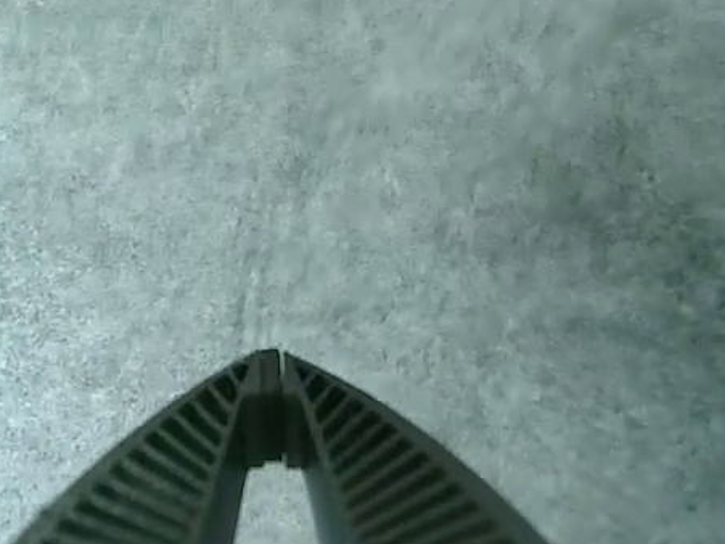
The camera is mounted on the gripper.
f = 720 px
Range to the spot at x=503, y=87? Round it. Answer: Close to 30 centimeters.
